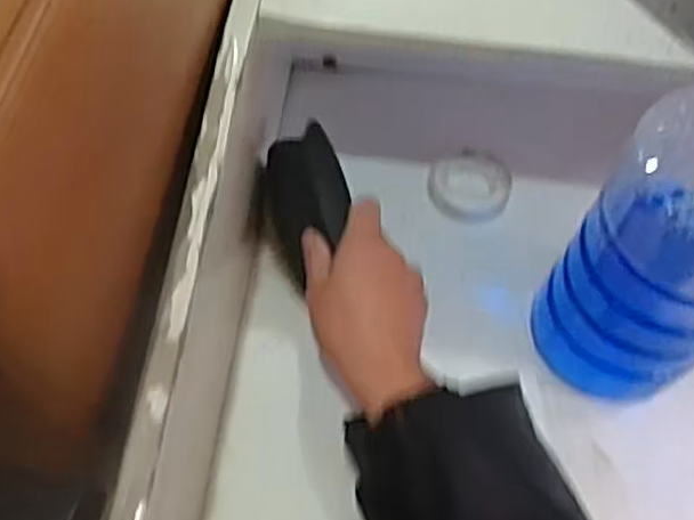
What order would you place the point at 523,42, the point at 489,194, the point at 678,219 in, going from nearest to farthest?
the point at 678,219, the point at 523,42, the point at 489,194

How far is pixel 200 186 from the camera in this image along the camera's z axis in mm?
393

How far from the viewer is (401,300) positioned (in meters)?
0.466

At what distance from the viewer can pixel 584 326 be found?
19.34 inches

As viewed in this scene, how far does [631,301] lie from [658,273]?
38 mm

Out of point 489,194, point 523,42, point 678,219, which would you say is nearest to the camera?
point 678,219

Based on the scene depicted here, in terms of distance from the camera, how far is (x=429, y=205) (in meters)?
0.611

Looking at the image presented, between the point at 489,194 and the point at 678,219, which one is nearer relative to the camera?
the point at 678,219

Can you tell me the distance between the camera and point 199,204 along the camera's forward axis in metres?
0.390

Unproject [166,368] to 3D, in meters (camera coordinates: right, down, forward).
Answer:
(-0.085, 0.050, 0.359)

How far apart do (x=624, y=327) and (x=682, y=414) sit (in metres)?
0.117

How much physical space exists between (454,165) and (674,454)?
9.79 inches

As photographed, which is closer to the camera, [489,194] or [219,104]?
[219,104]

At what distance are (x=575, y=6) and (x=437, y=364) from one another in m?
0.256

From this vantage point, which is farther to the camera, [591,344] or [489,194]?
[489,194]

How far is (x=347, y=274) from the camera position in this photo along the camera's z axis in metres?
0.471

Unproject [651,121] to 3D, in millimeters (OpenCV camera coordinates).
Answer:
(147, -69, 393)

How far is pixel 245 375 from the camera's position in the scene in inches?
21.39

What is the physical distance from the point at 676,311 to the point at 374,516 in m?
0.188

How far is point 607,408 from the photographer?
542mm

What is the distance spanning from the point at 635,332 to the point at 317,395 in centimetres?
20.5

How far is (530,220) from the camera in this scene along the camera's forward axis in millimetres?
611

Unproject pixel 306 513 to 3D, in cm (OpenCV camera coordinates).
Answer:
(-2.8, 16.2, 51.2)
